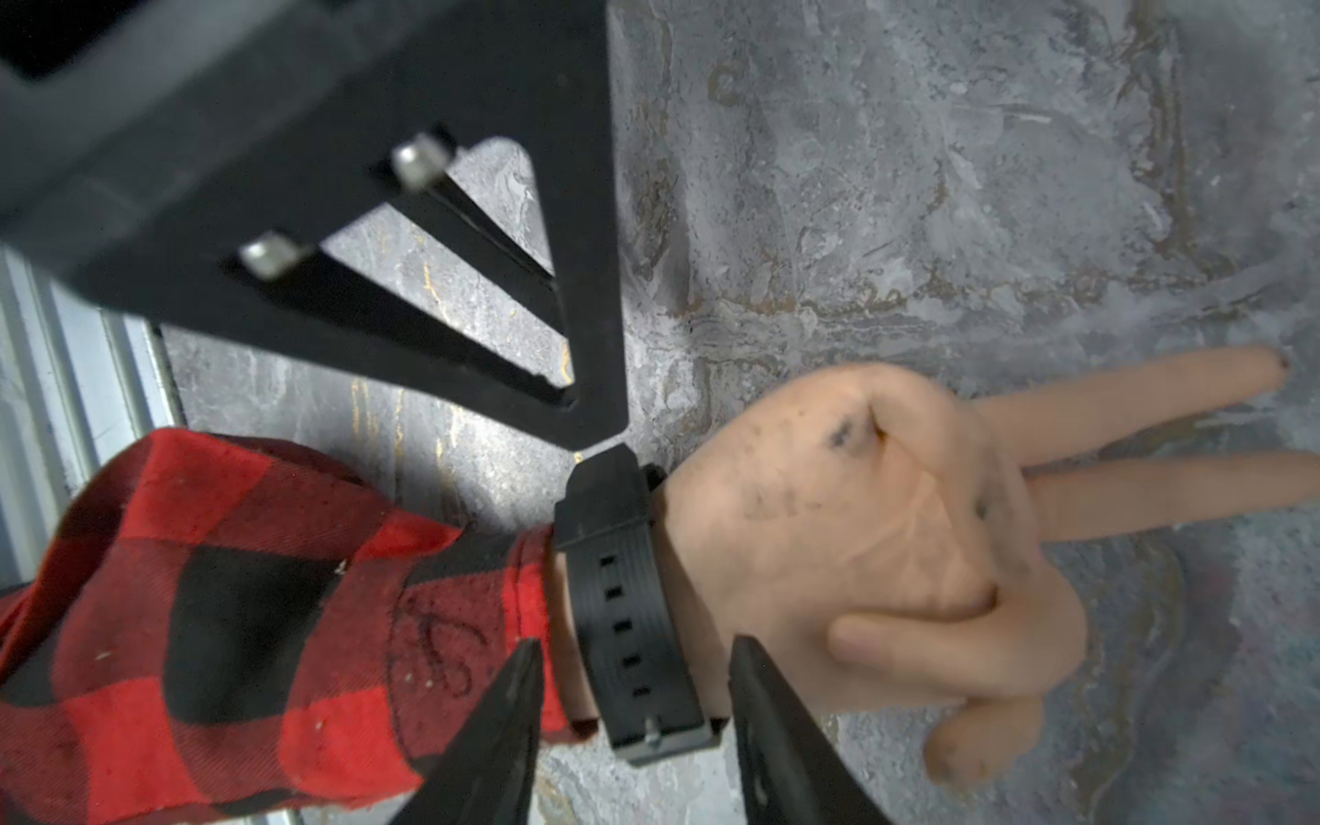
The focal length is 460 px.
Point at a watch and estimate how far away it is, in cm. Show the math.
Location: (657, 726)
Edge pixels: (574, 621), (664, 596)
Apparent size = sqrt((664 - 574)**2 + (621 - 596)**2) = 93 px
Physical size ~ 2.3 cm
Distance from the camera = focal length * physical size / apparent size = 460 * 2.3 / 93 = 11.4 cm
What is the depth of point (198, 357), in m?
0.19
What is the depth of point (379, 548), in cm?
15.0
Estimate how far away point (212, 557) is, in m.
0.13
